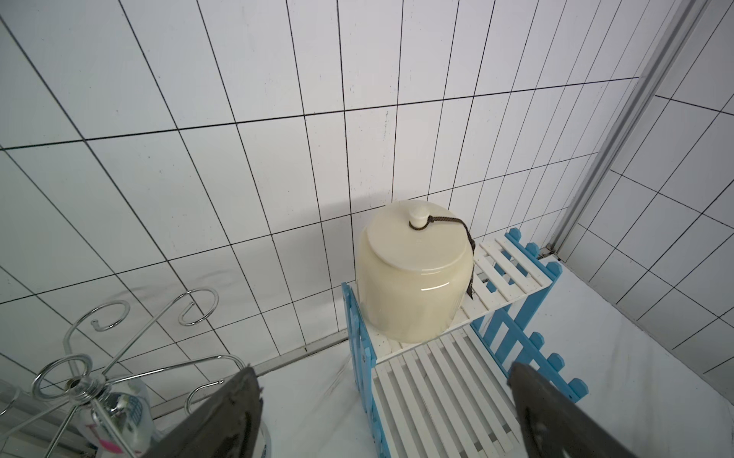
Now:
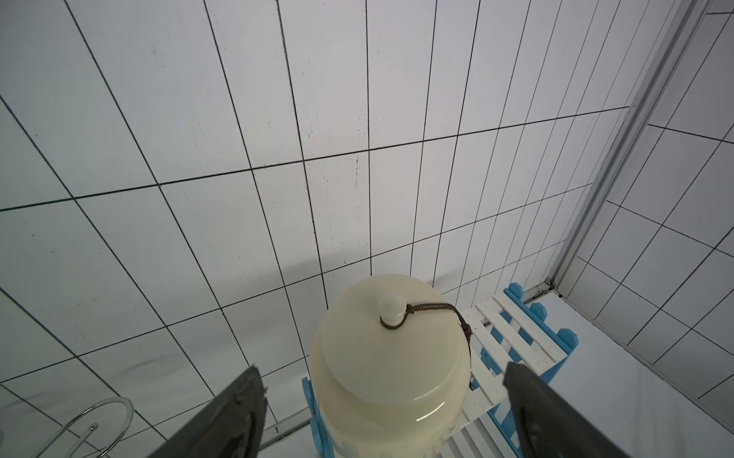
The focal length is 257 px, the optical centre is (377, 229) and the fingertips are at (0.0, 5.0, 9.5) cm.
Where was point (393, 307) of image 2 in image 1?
[419, 214]
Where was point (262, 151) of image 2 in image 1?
[313, 100]
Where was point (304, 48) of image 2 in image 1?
[353, 14]
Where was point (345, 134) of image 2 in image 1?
[379, 90]
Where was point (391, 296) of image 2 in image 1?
[418, 207]
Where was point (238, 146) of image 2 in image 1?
[296, 95]
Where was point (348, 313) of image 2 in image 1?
[386, 219]
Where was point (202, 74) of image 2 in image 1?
[275, 34]
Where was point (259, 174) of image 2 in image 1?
[310, 120]
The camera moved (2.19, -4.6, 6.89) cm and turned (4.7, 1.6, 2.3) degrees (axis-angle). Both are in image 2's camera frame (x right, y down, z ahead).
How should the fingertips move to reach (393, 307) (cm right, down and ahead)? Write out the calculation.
In image 1: (419, 214)
Lens distortion: small, but non-square pixels can throw off triangulation
Depth by eye ≈ 17.5 cm
Right of the camera ≈ 1.1 cm
Down from the camera ≈ 5.0 cm
Offset = (right, down, depth) − fingertips = (1.1, 5.0, 17.5) − (0.0, 5.0, 9.5) = (1.1, 0.0, 8.0) cm
Between the fingers? no
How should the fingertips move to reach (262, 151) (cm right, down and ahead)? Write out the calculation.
In image 1: (313, 100)
Lens distortion: small
Corrected for the turn = (313, 100) rotated by (-4.7, -1.6, -2.3) degrees = (303, 127)
Shift in x = 303 − 262 = 41 px
Pixels from centre = 303 − 377 = -74 px
Depth = (focal length × move right − pixels from centre × move ahead) / shift = (257 × 2.19 − (-74) × 6.89) / 41 = (562.83 − (-509.86)) / 41 = 1072.69 / 41 = 26.2 cm
Right of the camera ≈ -11.7 cm
Down from the camera ≈ -7.4 cm
Offset = (right, down, depth) − fingertips = (-11.7, -7.4, 26.2) − (0.0, 5.0, 9.5) = (-11.7, -12.4, 16.7) cm
Between the fingers? no
